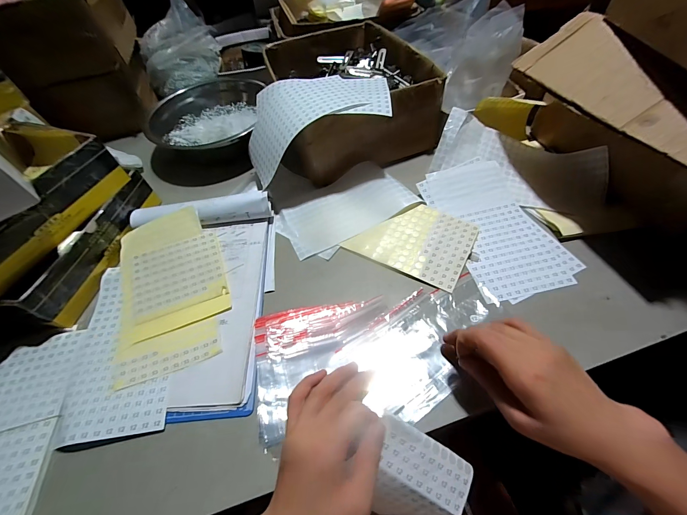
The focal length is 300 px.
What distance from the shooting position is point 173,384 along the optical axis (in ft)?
1.125

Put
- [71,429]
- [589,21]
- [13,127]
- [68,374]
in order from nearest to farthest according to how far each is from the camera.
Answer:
[71,429] < [68,374] < [589,21] < [13,127]

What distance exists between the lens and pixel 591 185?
1.489ft

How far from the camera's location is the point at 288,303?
0.405 metres

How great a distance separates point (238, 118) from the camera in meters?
0.568

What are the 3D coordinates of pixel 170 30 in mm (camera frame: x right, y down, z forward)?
(-404, -529, 693)

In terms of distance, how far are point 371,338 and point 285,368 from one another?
0.106 m

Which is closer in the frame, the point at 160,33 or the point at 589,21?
the point at 589,21

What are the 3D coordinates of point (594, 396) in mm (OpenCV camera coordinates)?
(200, 111, 236)

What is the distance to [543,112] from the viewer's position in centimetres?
52.2

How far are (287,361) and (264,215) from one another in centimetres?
23.0

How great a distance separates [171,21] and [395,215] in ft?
2.360

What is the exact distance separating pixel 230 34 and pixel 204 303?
767mm

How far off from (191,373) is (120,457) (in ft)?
0.312

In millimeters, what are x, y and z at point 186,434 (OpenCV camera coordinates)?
(-167, 188, 316)

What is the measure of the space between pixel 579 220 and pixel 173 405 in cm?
57.8

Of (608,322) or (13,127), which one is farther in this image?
(13,127)

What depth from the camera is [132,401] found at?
1.086 feet

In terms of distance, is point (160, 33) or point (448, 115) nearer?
point (448, 115)

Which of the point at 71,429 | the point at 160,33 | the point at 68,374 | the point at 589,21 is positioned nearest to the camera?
the point at 71,429

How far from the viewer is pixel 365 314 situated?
0.374 meters

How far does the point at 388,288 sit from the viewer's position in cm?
40.2

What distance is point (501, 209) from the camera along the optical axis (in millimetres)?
463
